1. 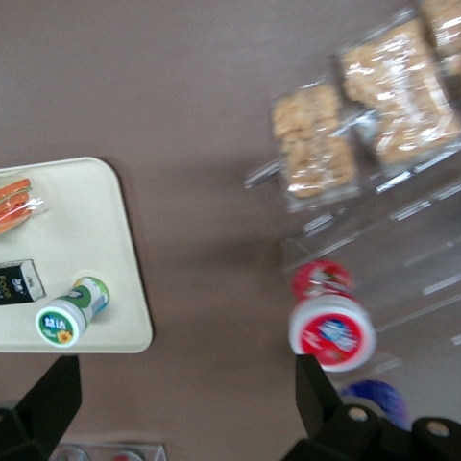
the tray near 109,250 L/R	Left.
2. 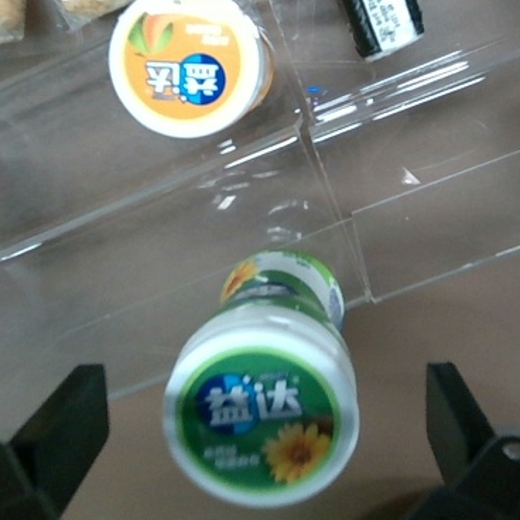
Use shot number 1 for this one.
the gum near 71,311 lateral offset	6 inches left.
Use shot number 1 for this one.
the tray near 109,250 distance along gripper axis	12 inches.
